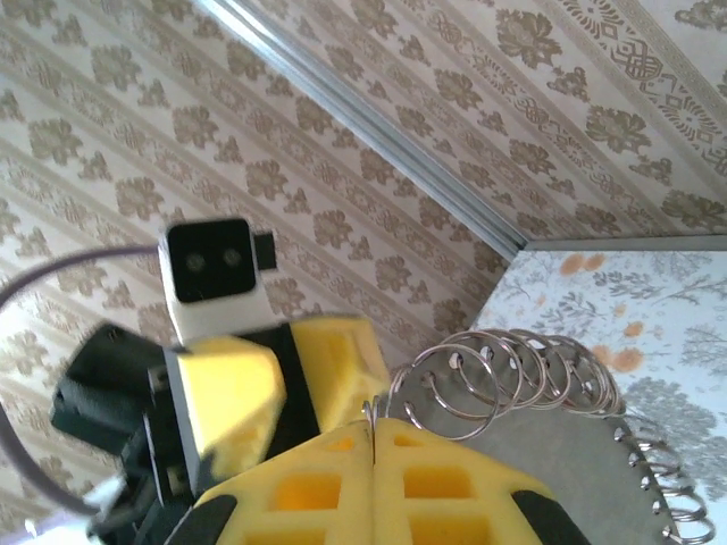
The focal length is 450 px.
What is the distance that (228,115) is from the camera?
70.7 cm

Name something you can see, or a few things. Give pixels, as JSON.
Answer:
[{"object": "small split rings", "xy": [500, 369]}]

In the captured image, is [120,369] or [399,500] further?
[120,369]

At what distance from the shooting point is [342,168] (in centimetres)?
76.1

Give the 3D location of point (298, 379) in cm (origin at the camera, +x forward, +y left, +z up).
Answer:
(21.4, 3.3, -5.2)

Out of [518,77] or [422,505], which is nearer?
[422,505]

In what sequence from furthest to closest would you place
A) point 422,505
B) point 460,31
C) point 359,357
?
point 460,31 > point 359,357 > point 422,505

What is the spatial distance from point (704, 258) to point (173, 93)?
2.436ft

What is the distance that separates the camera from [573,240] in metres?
0.70

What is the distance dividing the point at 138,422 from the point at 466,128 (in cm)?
54.4

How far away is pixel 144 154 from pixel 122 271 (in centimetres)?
18.3

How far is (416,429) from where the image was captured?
0.273 ft

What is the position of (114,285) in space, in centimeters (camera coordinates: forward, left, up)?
(67.4, 38.7, -2.1)

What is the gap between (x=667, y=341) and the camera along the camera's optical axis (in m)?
0.45

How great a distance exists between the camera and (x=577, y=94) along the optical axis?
44.5 centimetres

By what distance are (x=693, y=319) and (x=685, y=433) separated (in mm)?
119

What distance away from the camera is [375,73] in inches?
25.12

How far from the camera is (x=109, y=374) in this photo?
0.25 m
